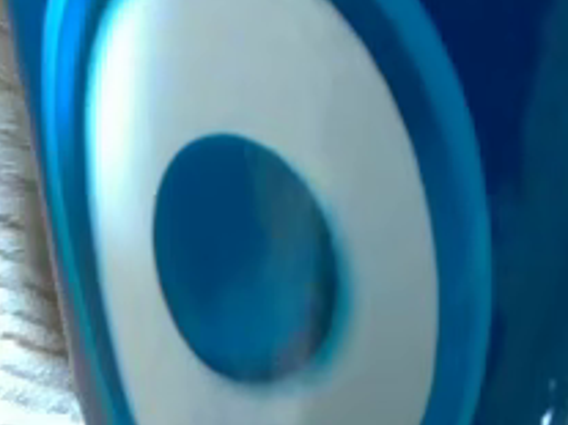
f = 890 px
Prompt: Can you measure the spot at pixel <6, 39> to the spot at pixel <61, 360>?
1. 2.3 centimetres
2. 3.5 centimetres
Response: 2.

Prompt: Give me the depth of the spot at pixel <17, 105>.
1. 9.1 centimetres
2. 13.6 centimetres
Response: 1.

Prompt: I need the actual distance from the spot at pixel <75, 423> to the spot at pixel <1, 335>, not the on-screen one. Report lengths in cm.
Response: 1.3 centimetres

